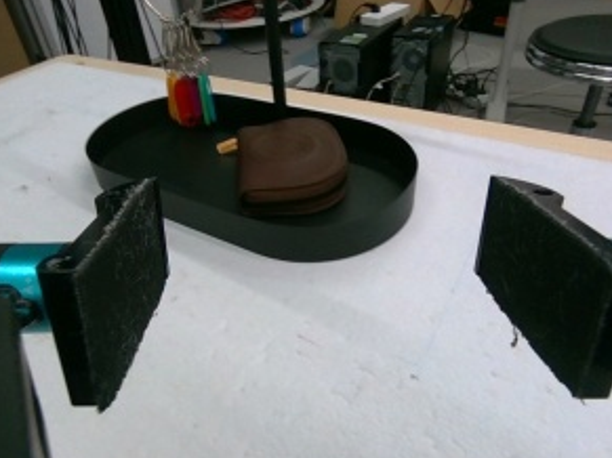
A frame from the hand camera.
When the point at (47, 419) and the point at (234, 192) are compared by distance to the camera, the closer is the point at (47, 419).
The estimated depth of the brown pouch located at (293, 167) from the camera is 0.34 m.
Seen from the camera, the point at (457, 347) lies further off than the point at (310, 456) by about 0.04 m.
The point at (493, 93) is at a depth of 1.72 m.
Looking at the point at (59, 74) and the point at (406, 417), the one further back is the point at (59, 74).
